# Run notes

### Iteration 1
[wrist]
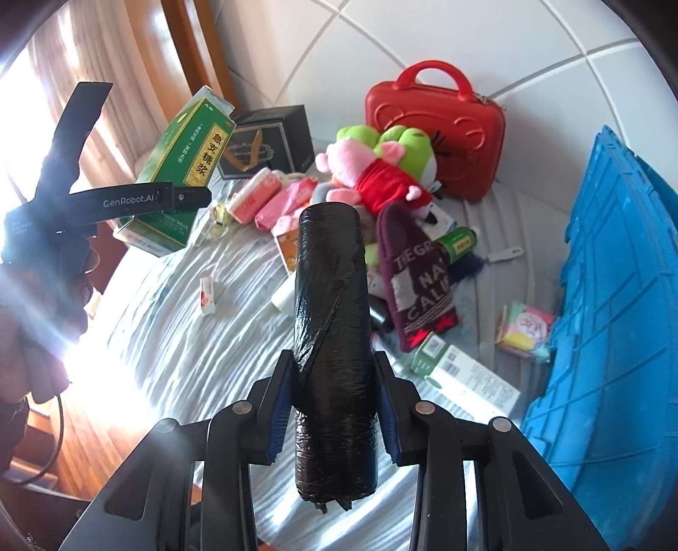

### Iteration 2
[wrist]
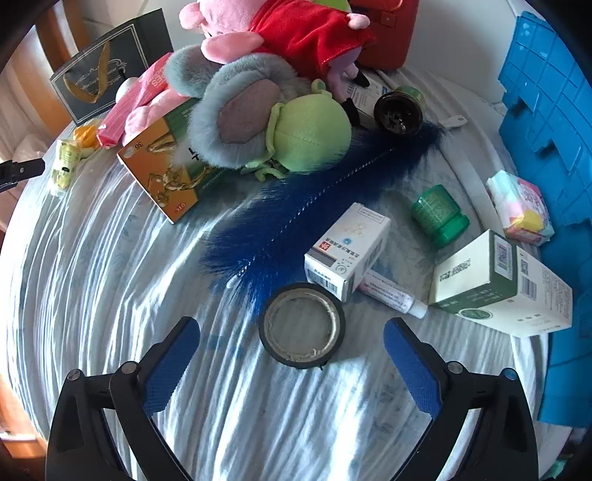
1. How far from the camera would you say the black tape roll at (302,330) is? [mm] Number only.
147
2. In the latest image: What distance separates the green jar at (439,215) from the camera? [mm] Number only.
149
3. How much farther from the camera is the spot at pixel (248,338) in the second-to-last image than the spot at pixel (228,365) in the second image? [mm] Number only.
251
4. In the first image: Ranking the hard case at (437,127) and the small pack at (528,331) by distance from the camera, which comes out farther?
hard case
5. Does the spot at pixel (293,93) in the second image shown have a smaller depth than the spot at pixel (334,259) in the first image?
no
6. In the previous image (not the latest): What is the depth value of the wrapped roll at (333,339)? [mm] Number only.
108
